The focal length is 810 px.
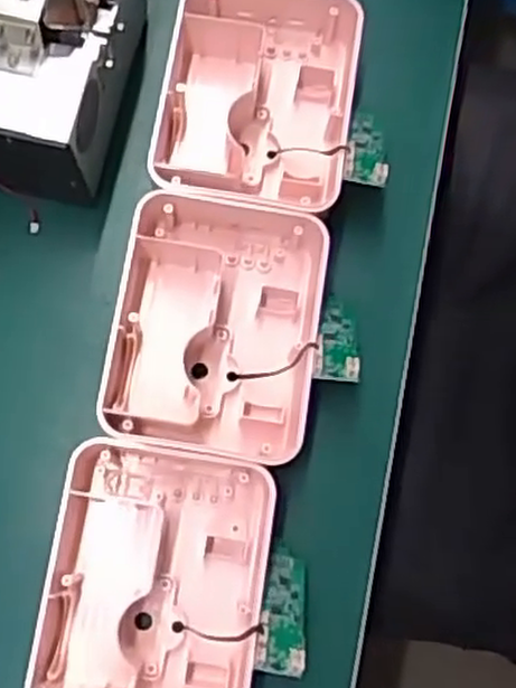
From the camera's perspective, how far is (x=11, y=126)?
0.370m

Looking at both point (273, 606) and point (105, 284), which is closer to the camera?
point (273, 606)

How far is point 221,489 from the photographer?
0.417 m

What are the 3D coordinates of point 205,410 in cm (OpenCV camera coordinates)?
(-2.7, 3.4, 41.4)

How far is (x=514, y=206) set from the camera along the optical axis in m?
0.547

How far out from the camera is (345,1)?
43.2cm

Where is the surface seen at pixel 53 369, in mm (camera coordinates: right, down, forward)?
(-114, 14, 446)

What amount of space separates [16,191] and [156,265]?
0.090 m

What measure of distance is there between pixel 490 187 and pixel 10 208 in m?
0.313

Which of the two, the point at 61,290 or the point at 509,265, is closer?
the point at 61,290

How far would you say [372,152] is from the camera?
43.0 cm

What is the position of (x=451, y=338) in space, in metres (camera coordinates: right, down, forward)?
(0.133, -0.004, 0.566)

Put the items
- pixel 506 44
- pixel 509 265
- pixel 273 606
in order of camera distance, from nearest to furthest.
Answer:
pixel 273 606 → pixel 509 265 → pixel 506 44

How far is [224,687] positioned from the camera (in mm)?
385

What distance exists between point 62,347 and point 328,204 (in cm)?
16.6

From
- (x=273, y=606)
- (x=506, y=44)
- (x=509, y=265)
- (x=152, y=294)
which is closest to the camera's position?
(x=273, y=606)

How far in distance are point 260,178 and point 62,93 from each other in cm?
11.8

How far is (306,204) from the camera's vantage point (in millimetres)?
412

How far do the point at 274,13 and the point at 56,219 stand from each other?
0.171 metres

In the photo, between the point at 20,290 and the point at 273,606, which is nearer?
the point at 273,606

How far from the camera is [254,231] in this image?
0.435 metres

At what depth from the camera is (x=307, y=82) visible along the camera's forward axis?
1.483 feet

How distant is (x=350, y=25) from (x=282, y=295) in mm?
150
